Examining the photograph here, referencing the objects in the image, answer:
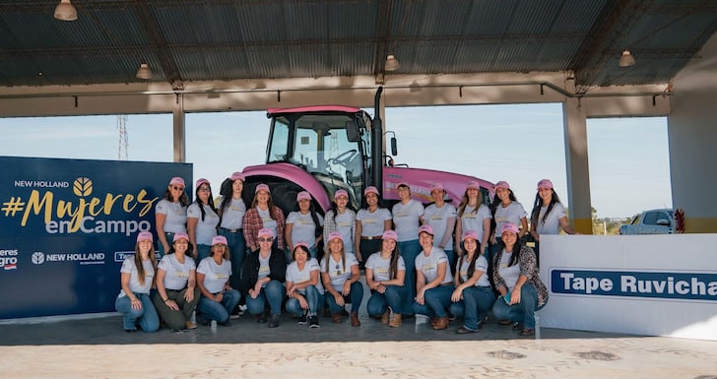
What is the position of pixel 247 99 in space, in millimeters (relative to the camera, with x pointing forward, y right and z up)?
(16178, -2907, 2352)

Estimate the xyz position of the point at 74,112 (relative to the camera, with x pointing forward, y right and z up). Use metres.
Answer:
(16.26, -7.51, 2.03)

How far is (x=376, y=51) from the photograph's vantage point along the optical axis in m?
15.1

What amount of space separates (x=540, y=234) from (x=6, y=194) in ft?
17.4

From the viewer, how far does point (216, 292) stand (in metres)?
5.90

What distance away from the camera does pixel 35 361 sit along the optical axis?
439 cm

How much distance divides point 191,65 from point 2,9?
4172 millimetres

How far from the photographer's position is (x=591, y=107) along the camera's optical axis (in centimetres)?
1674

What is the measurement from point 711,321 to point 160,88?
14.3 metres

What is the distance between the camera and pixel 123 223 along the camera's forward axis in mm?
6710

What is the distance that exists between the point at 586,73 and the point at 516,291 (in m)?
11.9

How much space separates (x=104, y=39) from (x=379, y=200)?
10.1 meters

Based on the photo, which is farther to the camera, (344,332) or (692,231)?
(692,231)

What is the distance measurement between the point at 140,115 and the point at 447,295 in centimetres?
1306

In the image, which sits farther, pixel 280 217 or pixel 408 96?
pixel 408 96

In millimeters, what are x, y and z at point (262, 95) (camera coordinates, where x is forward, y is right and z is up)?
(16148, -2515, 2450)

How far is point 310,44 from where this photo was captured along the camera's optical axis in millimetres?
14711

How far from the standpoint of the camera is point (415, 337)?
17.2 feet

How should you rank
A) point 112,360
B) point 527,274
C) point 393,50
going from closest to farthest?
point 112,360 → point 527,274 → point 393,50

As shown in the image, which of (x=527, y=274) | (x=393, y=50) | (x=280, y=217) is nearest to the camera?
(x=527, y=274)

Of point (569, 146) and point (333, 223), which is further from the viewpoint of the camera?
point (569, 146)

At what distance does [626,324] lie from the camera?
5349 mm

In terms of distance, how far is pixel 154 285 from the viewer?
227 inches
